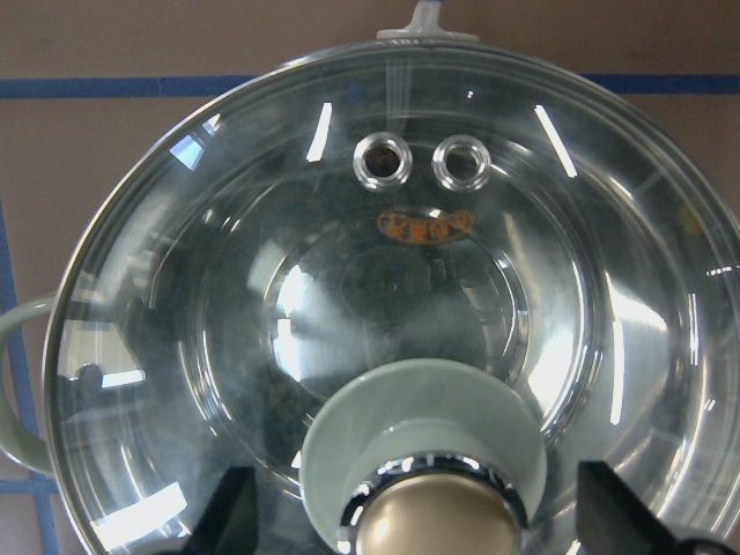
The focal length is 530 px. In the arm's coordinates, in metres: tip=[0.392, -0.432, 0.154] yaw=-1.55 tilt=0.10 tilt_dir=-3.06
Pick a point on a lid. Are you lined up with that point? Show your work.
Lid: at (594, 259)
Going straight down, the gripper lands at: (395, 353)
Gap right in the image ≈ 0.083 m
Gap up in the image ≈ 0.051 m
Image right, in the arm's axes = (cos(yaw), sin(yaw)) = (cos(-1.55), sin(-1.55)) = (0.021, -1.000)
Image up, in the arm's axes = (-sin(yaw), cos(yaw)) = (1.000, 0.021)
Move = gap right × image right + gap up × image up = 0.083 × (0.021, -1.000) + 0.051 × (1.000, 0.021) = (0.053, -0.082) m
Goal = tip + move = (0.392, -0.432) + (0.053, -0.082) = (0.445, -0.514) m
Length of the move = √(0.053² + (-0.082)²) = 0.098 m
Lined up (within 0.02 m)? 0.098 ≥ 0.02, so no
